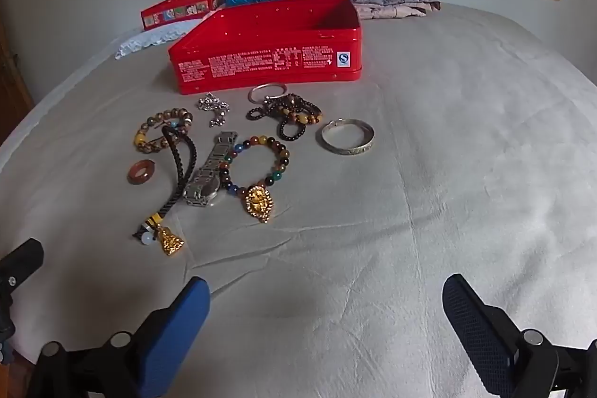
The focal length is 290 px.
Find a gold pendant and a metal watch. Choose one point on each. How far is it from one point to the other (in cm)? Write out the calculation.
Gold pendant: pixel (259, 202), depth ≈ 21.5 cm
Metal watch: pixel (203, 186), depth ≈ 21.9 cm
Difference across the image ≈ 4.9 cm
Depth difference = 21.9 - 21.5 = 0.4 cm
Straight-line distance = sqrt(difference across the image^2 + depth difference^2) = sqrt(4.9^2 + 0.4^2) = 4.9 cm
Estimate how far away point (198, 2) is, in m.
0.575
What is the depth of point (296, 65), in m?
0.327
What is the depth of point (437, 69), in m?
0.369
